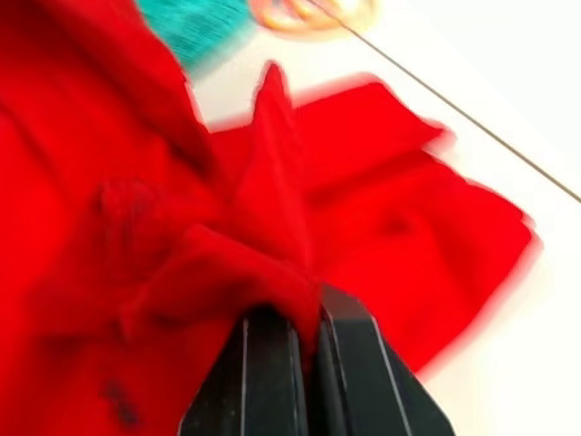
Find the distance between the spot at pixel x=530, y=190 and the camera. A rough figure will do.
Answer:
Around 9 inches.
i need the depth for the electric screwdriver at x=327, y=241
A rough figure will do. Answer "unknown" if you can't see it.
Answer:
unknown
